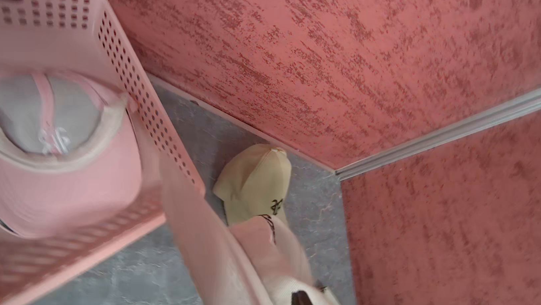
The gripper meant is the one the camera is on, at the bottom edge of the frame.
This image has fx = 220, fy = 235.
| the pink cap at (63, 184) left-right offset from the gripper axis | left 27 cm |
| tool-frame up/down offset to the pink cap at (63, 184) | down 6 cm |
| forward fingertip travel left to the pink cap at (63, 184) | 20 cm |
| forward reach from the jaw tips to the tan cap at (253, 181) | 33 cm |
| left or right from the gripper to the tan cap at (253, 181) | left |
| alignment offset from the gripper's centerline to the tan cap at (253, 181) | left 2 cm, then down 12 cm |
